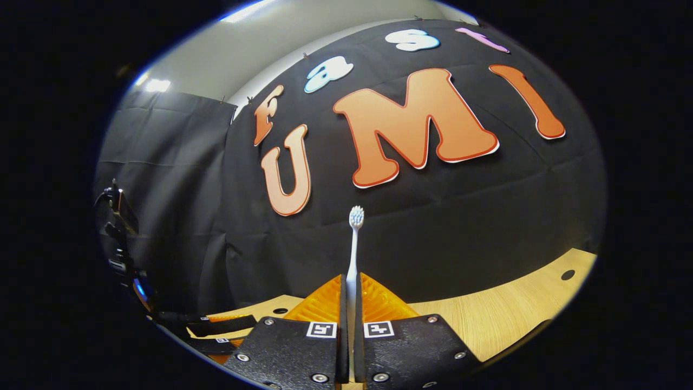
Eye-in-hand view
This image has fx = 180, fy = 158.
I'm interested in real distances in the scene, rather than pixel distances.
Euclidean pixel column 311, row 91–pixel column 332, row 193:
43.3 cm
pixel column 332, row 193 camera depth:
46.9 cm
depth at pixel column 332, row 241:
48.1 cm
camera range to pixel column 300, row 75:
54.4 cm
